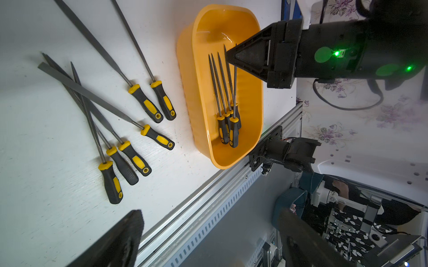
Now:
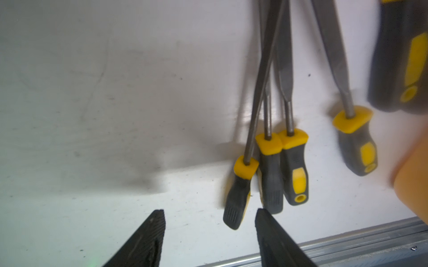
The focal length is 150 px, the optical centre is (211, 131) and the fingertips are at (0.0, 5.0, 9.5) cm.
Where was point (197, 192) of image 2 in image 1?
[86, 194]
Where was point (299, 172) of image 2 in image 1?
[136, 158]
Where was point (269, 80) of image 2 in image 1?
[97, 126]
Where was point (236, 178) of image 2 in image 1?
[102, 171]
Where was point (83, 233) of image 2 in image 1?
out of view
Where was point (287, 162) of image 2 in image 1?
[126, 155]
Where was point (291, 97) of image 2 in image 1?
[113, 129]
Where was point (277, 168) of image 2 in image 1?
[121, 159]
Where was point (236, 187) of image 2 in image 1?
[105, 177]
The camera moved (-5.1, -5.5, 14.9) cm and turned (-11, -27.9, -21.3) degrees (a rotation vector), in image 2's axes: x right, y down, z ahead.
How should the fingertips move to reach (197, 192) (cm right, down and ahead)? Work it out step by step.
Match in image 1: (86, 194)
Lens distortion: small
With the camera's turn undone = (86, 194) rotated by (11, 27.9, 21.3) degrees = (175, 127)
Parallax in y = 127 - 192 = -65 px
Pixels from centre = 127 - 131 = -4 px
Depth = (focal length * move down - pixels from centre * move ahead) / parallax = (150 * (-5.5) - (-4) * 14.9) / (-65) = (-825 - (-59.6)) / (-65) = -765.4 / (-65) = 11.8 cm
Right of the camera ~ -1.1 cm
Down from the camera ~ 4.5 cm
Offset = (right, down, depth) - fingertips = (-1.1, 4.5, 11.8) - (0.0, 5.0, 9.5) = (-1.1, -0.5, 2.3) cm
Between the fingers? no
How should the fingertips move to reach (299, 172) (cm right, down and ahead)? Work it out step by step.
Match in image 1: (136, 158)
Lens distortion: small
With the camera's turn undone = (136, 158) rotated by (11, 27.9, 21.3) degrees = (214, 115)
Parallax in x = 214 - 299 = -85 px
Pixels from centre = 214 - 211 = 3 px
Depth = (focal length * move right - pixels from centre * move ahead) / parallax = (150 * (-5.1) - 3 * 14.9) / (-85) = (-765 - 44.7) / (-85) = -809.7 / (-85) = 9.5 cm
Right of the camera = (x - centre x) * depth / focal length = (299 - 211) * 9.5 / 150 = 5.6 cm
Down from the camera = (y - centre y) * depth / focal length = (172 - 131) * 9.5 / 150 = 2.6 cm
Offset = (right, down, depth) - fingertips = (5.6, 2.6, 9.5) - (0.0, 5.0, 9.5) = (5.6, -2.4, 0.0) cm
Between the fingers? no
